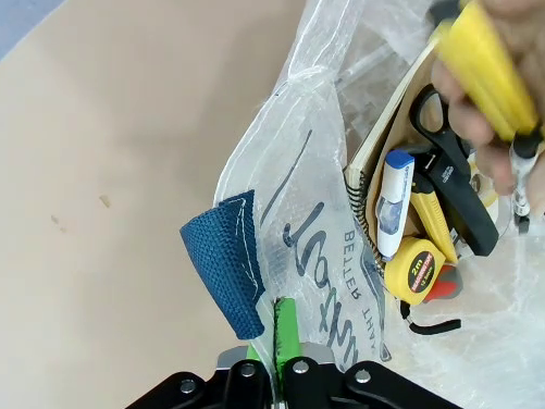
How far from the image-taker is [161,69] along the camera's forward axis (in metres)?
0.338

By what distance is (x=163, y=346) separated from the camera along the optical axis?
0.374 meters

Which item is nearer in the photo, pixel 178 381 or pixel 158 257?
pixel 178 381

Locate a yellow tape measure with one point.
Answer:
[417, 272]

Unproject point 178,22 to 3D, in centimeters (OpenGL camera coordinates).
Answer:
(-8.8, 17.0, -33.3)

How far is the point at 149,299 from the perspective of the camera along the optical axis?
367mm

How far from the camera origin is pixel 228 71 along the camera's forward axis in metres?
0.344

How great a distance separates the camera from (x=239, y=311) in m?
0.126

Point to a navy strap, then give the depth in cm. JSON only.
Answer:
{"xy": [226, 262], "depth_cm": 12.5}

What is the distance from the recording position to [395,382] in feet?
0.313

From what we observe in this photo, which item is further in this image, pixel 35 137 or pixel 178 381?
pixel 35 137

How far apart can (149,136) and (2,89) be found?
17.3 centimetres

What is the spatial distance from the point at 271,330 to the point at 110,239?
10.79 inches

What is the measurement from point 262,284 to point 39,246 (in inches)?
12.46

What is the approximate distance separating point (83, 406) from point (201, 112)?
0.349 metres

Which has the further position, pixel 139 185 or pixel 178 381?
pixel 139 185

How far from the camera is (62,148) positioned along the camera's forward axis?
339 millimetres

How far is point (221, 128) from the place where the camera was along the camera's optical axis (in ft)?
1.153

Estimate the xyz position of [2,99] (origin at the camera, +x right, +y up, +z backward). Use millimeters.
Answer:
(-273, 111, -324)
